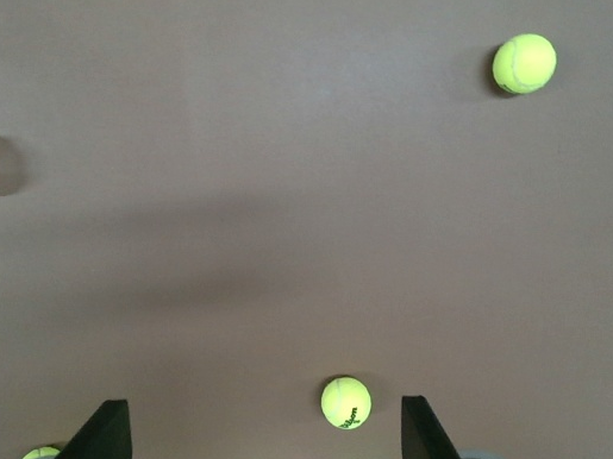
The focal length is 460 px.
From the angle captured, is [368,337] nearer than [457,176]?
No

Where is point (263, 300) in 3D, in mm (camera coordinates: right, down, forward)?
(-59, 97, 626)

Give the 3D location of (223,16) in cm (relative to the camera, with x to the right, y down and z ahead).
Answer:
(-9.9, -25.3, 54.5)

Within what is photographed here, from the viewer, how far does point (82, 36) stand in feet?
1.782

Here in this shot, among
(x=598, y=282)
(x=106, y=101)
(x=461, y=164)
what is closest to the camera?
(x=106, y=101)

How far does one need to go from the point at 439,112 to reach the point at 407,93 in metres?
0.048

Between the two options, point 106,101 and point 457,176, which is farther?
point 457,176

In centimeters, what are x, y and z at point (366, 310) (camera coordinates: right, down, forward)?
(8.2, 11.3, 63.7)

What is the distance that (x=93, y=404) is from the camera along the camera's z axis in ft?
2.127

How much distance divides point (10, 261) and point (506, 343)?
69.2cm

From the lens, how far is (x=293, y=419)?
0.670 meters

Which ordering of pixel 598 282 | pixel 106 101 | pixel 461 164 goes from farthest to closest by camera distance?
pixel 598 282 > pixel 461 164 > pixel 106 101

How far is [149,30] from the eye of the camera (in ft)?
1.789

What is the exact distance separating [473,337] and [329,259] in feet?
0.777

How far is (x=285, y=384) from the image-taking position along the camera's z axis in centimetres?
65.6

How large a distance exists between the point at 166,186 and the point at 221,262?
12.2cm

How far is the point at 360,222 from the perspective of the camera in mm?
609

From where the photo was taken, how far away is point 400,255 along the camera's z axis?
0.621 meters

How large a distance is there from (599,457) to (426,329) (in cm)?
35.7

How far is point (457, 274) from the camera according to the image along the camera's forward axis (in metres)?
0.631

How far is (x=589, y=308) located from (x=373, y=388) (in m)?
0.326

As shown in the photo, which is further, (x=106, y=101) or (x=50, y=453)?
(x=50, y=453)

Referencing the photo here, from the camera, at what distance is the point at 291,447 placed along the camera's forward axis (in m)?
0.680
